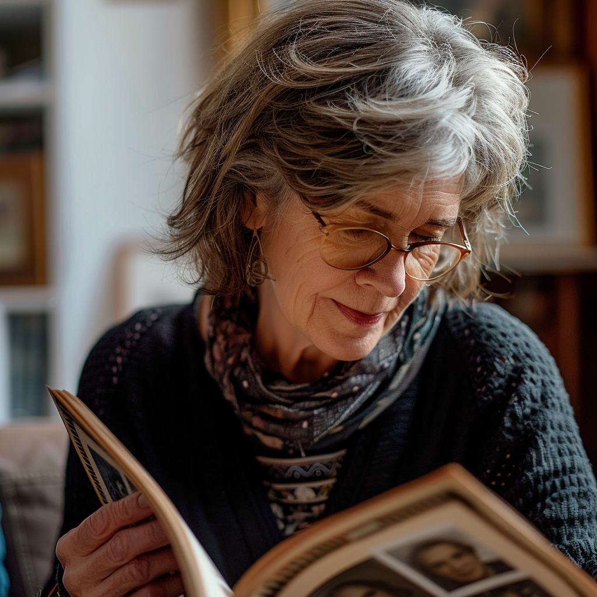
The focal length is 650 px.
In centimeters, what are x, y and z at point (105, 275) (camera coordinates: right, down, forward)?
(-76, -9, 255)

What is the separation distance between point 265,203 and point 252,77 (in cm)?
17

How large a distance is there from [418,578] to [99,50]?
2.44 metres

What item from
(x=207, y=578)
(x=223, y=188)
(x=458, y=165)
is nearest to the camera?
(x=207, y=578)

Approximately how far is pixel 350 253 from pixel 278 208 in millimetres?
130

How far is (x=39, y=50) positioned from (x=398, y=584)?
252cm

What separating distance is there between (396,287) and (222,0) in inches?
79.8

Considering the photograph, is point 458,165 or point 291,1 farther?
point 291,1

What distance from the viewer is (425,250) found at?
0.91 metres

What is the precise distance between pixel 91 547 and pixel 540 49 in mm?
2529

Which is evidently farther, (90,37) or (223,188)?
(90,37)

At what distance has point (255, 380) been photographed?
40.1 inches

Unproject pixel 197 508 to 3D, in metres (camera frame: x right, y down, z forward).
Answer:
(-0.16, 0.33, 1.01)

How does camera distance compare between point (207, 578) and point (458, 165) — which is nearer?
point (207, 578)

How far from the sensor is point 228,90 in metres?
0.91

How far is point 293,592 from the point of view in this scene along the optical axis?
53 centimetres

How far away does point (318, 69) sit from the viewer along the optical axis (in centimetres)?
78

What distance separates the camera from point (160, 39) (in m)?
2.53

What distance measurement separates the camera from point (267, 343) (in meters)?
1.11

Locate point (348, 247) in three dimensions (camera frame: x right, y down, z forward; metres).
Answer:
(0.06, -0.06, 0.82)

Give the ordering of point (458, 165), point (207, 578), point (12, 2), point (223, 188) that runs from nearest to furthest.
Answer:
point (207, 578), point (458, 165), point (223, 188), point (12, 2)

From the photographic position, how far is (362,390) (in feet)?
3.27

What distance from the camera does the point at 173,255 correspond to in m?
1.06
